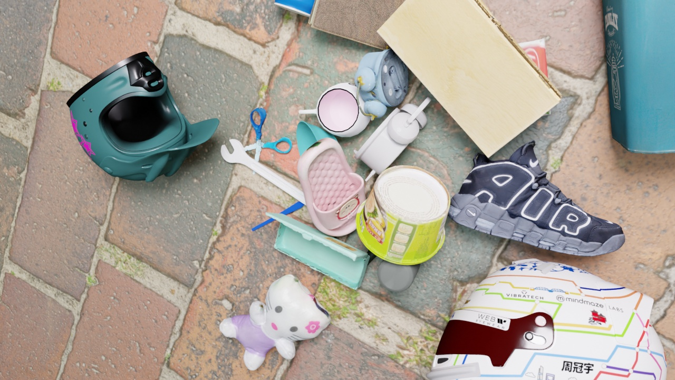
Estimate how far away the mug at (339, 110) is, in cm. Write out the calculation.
Edges: (298, 111), (371, 119)
Physical size across the view ≈ 12.4 cm
Size in the image = sqrt((371 - 298)^2 + (119 - 111)^2) = 73 px
Focal length ≈ 480 px
Depth = focal length * physical size / size in the image = 480 * 12.4 / 73 = 81.5 cm
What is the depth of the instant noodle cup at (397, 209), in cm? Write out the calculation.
Edges: (402, 165), (402, 265)
Physical size across the view ≈ 15.7 cm
Size in the image = 265 - 165 = 100 px
Depth = focal length * physical size / size in the image = 480 * 15.7 / 100 = 75.4 cm
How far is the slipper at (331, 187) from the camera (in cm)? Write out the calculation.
Edges: (312, 144), (352, 232)
Physical size across the view ≈ 15.6 cm
Size in the image = sqrt((352 - 312)^2 + (232 - 144)^2) = 97 px
Depth = focal length * physical size / size in the image = 480 * 15.6 / 97 = 77.2 cm
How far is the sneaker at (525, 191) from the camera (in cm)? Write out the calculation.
Edges: (453, 195), (624, 241)
Physical size across the view ≈ 26.9 cm
Size in the image = sqrt((624 - 453)^2 + (241 - 195)^2) = 177 px
Depth = focal length * physical size / size in the image = 480 * 26.9 / 177 = 72.9 cm
